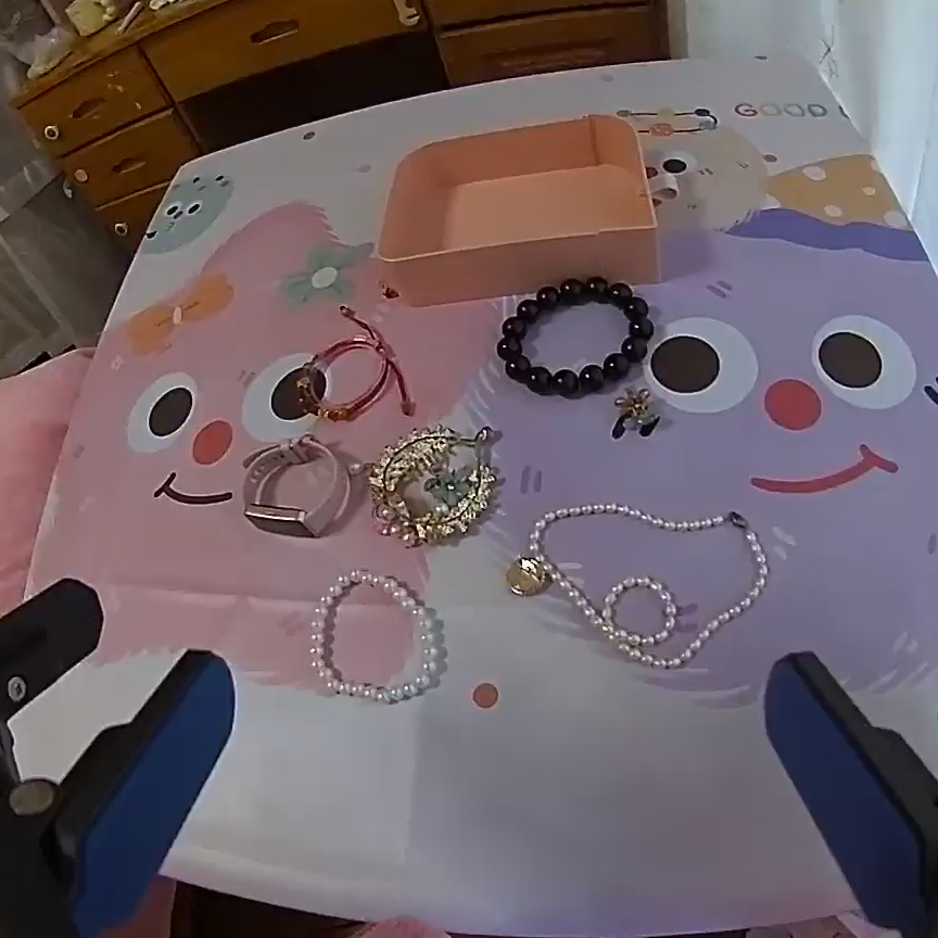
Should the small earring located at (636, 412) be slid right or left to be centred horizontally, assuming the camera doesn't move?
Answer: left
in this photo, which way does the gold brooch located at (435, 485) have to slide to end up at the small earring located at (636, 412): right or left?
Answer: right
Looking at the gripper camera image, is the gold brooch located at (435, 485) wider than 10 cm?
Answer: no
